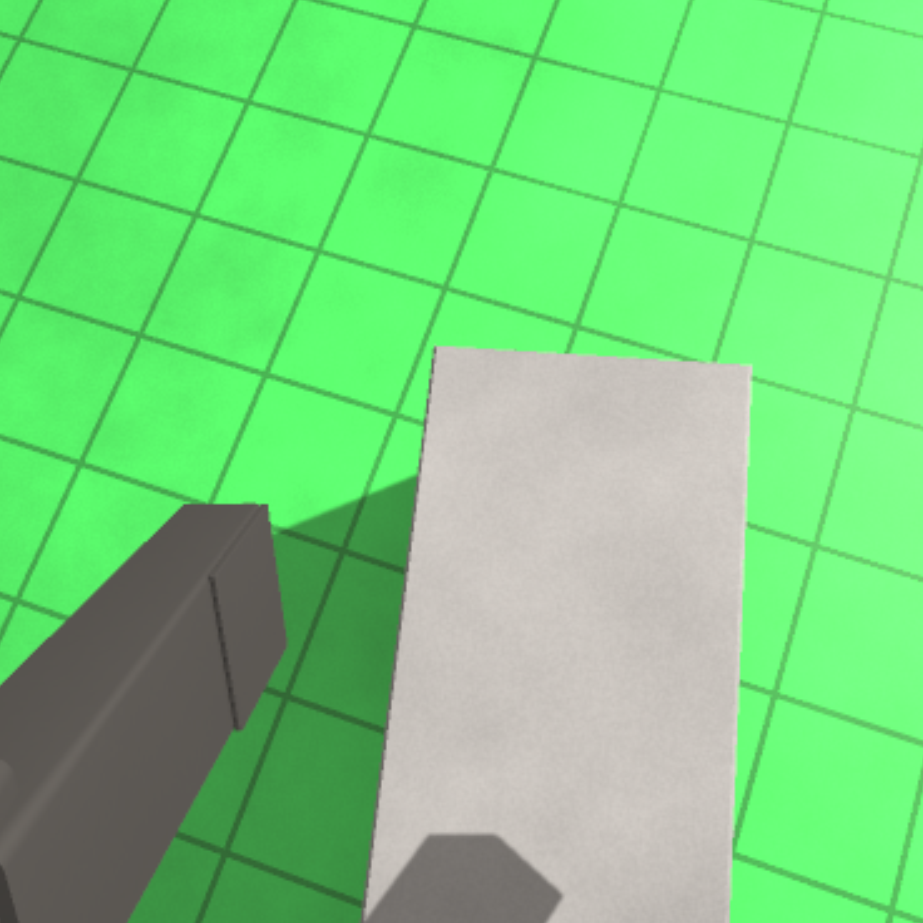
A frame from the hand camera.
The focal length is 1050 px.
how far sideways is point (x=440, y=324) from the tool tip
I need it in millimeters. left by 50 mm
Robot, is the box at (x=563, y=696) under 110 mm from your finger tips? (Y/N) Y
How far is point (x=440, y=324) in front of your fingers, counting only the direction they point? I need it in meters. roughly 0.174 m
